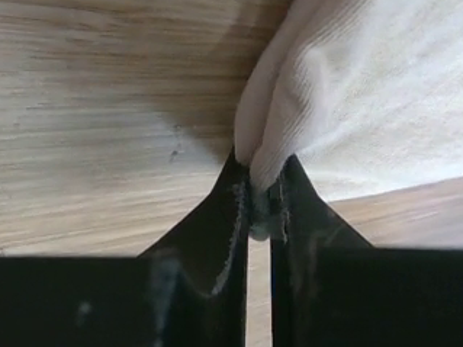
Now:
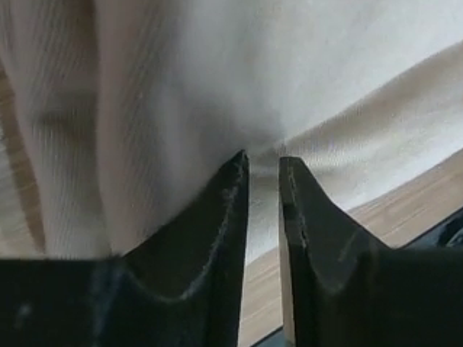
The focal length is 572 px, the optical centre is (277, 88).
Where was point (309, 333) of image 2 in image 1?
on the gripper
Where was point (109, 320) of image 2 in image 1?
on the gripper
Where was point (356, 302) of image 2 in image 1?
on the gripper
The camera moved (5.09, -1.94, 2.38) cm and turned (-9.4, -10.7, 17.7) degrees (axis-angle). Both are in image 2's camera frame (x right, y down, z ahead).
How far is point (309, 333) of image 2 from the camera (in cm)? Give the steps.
Same point in image 1: it moves with the camera, so can't triangulate
Depth by eye ~ 4.9 cm
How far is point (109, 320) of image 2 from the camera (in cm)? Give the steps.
Same point in image 1: it moves with the camera, so can't triangulate
Depth by eye ~ 3.3 cm
